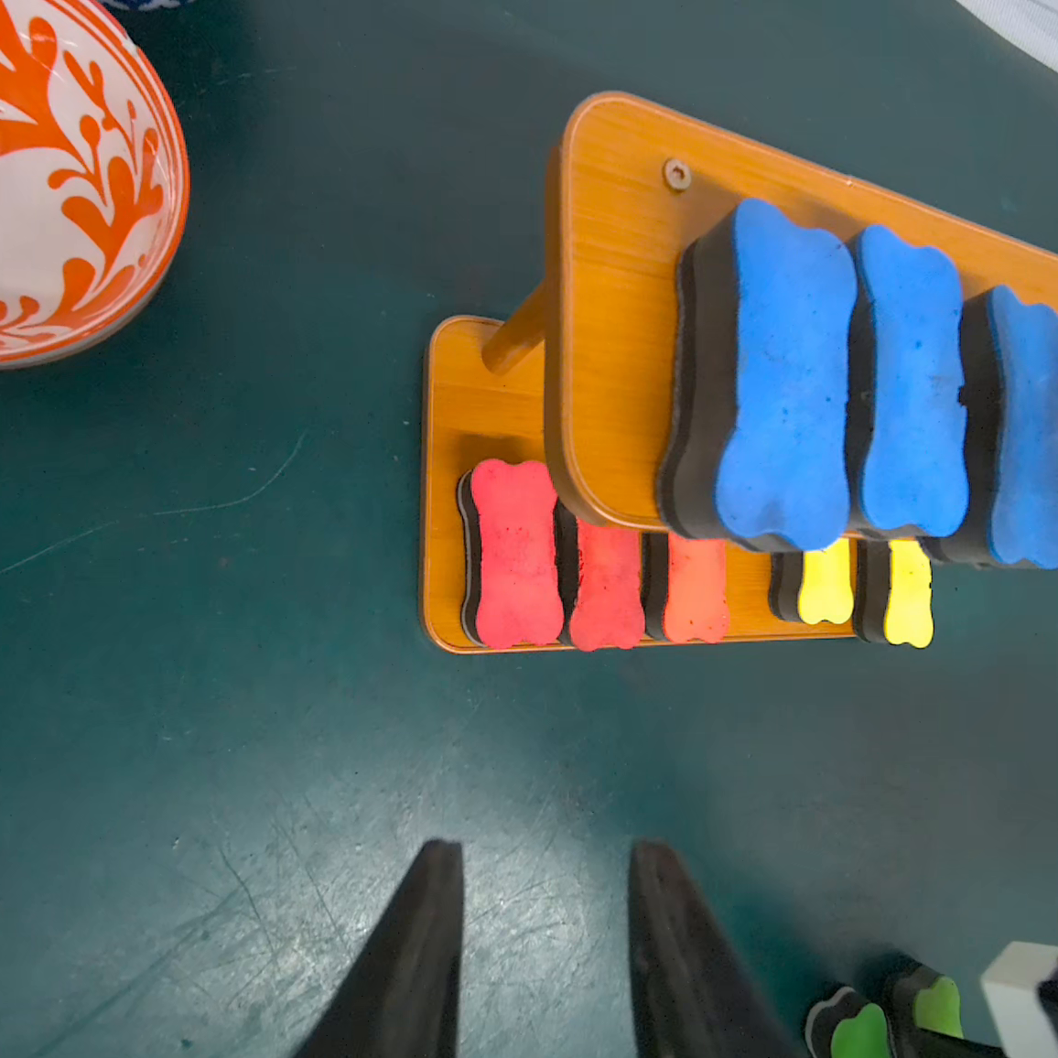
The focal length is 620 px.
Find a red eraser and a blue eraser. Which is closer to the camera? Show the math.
Red eraser: at (512, 611), depth ≈ 24.3 cm
Blue eraser: at (909, 463), depth ≈ 14.5 cm
Comparison: 14.5 < 24.3
Closer: blue eraser
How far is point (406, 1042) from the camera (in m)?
0.066
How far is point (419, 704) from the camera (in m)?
0.254
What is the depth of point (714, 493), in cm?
12.3
